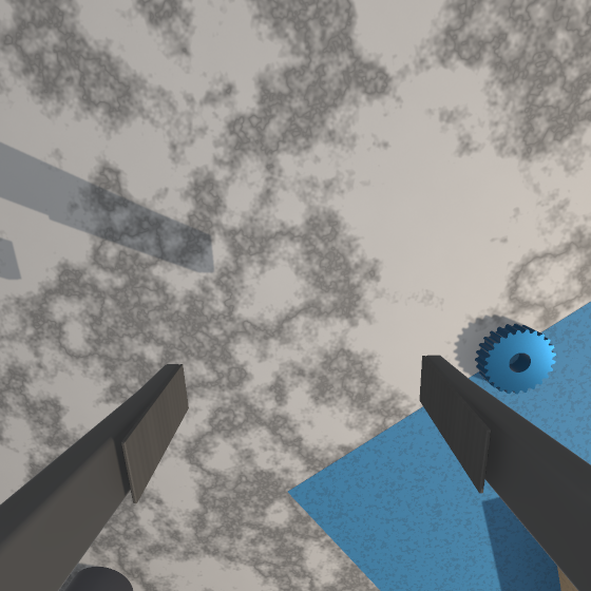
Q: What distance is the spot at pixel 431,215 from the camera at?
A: ~18 centimetres
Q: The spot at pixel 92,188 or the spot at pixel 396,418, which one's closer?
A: the spot at pixel 92,188
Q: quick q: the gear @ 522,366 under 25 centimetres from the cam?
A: yes
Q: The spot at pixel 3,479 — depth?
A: ~22 centimetres
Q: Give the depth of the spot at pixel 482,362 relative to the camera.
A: ~19 centimetres
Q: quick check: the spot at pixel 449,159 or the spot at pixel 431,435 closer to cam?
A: the spot at pixel 449,159
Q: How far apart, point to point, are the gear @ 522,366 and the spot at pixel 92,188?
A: ~26 centimetres
